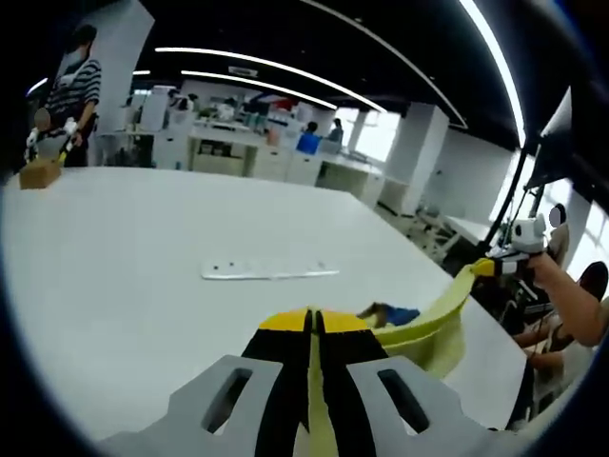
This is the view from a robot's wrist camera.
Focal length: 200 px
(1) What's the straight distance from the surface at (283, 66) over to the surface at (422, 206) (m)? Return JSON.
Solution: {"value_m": 3.98}
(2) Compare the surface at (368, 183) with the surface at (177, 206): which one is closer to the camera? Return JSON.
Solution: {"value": "surface at (177, 206)"}
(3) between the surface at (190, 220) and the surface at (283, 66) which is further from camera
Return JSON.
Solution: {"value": "surface at (283, 66)"}
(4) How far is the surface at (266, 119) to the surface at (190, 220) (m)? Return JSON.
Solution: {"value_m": 5.41}
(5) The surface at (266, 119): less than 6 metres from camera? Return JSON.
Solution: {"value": true}
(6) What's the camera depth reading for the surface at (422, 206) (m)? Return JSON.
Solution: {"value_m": 3.04}
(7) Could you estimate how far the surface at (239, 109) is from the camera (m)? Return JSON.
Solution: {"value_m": 4.92}
